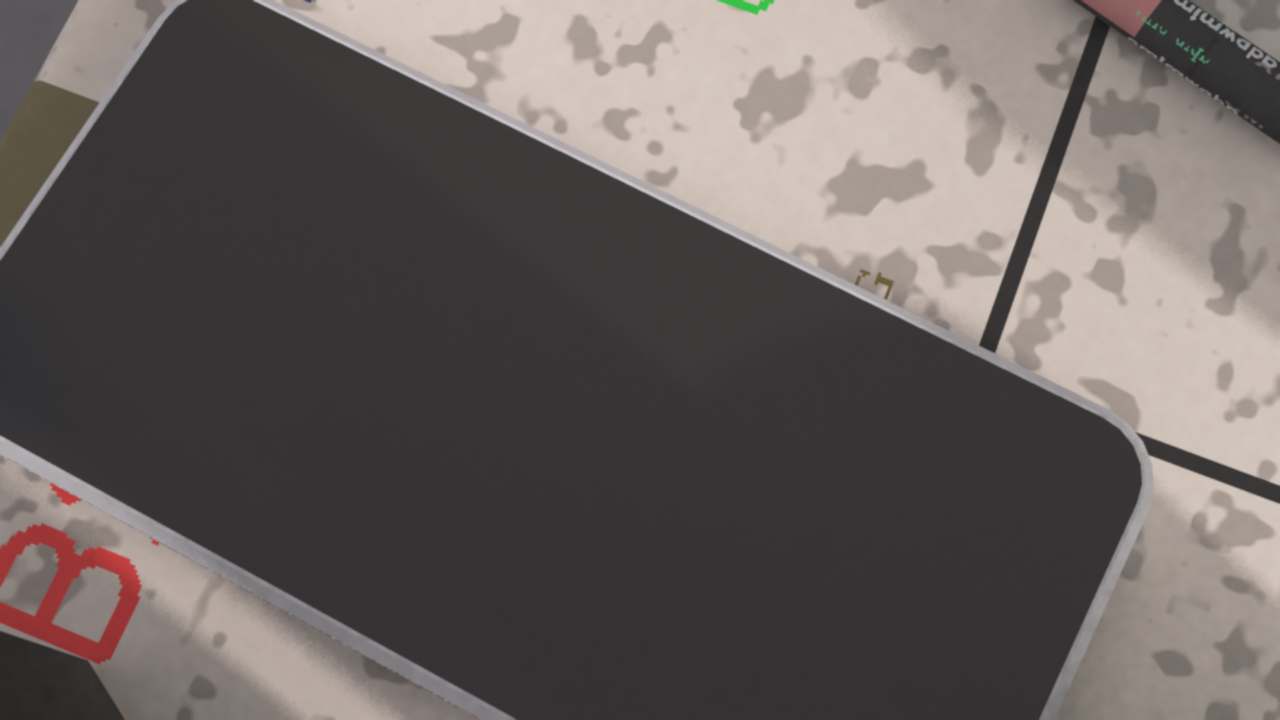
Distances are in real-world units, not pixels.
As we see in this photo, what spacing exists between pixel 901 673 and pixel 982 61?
90mm

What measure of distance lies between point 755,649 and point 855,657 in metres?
0.013

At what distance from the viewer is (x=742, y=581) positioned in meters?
0.206

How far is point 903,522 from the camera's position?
20.8 centimetres

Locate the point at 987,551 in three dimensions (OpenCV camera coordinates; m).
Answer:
(0.044, 0.024, 0.207)

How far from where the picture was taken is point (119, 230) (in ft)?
0.724

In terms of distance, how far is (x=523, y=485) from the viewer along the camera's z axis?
210mm

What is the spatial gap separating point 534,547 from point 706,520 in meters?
0.022

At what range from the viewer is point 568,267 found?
21.9 cm

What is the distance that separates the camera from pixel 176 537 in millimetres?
209

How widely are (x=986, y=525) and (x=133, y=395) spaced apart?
0.112m

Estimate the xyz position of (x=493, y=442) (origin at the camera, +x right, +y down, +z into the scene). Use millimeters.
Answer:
(-19, 11, 212)

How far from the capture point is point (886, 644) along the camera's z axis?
8.03 inches

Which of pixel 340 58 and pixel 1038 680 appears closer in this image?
pixel 1038 680

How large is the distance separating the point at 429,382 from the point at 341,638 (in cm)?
3.5

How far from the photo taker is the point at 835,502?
0.209 meters

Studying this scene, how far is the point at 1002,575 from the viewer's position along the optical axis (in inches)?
8.12

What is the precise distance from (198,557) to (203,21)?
3.00 inches

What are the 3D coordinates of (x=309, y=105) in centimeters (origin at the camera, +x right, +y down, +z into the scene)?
(-4.6, -3.5, 22.6)
